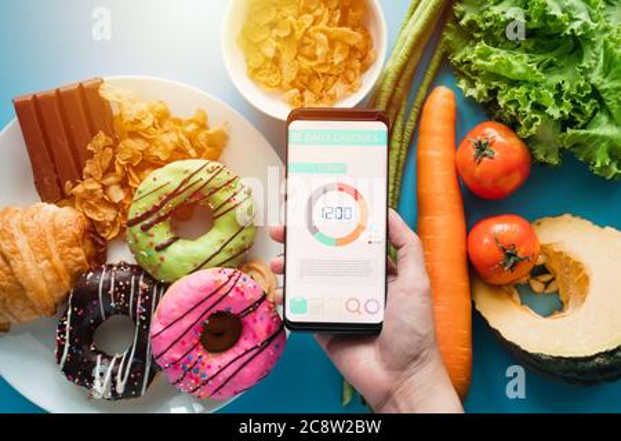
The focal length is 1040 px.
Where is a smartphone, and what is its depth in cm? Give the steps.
Location: (336, 219)
Endpoints: (336, 332), (338, 109)
Span in pixels = √((338 − 336)² + (332 − 109)²) = 223 px
Actual span ≈ 14.6 cm
Distance from the camera = focal length × actual span / span in pixels = 1040 × 14.6 / 223 = 68.1 cm
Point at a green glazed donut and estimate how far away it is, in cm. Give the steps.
Location: (185, 195)
Endpoints: (129, 244), (251, 195)
Span in pixels = √((251 − 129)² + (244 − 195)²) = 131 px
Actual span ≈ 9.4 cm
Distance from the camera = focal length × actual span / span in pixels = 1040 × 9.4 / 131 = 74.6 cm
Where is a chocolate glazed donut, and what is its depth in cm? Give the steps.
Location: (89, 319)
Endpoints: (100, 398), (120, 263)
Span in pixels = √((120 − 100)² + (398 − 263)²) = 136 px
Actual span ≈ 9.8 cm
Distance from the camera = focal length × actual span / span in pixels = 1040 × 9.8 / 136 = 74.9 cm
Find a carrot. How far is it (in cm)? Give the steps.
Location: (445, 236)
Endpoints: (434, 90), (461, 396)
Span in pixels = √((461 − 434)² + (396 − 90)²) = 307 px
Actual span ≈ 22.8 cm
Distance from the camera = focal length × actual span / span in pixels = 1040 × 22.8 / 307 = 77.2 cm
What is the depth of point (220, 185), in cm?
74.1
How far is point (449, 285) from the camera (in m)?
0.767
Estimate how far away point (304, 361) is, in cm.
78.8
